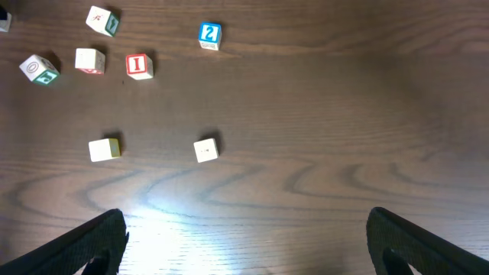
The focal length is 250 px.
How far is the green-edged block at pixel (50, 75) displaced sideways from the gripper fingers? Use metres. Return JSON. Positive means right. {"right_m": -0.305}
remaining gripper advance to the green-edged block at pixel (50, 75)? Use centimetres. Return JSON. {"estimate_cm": 31.8}
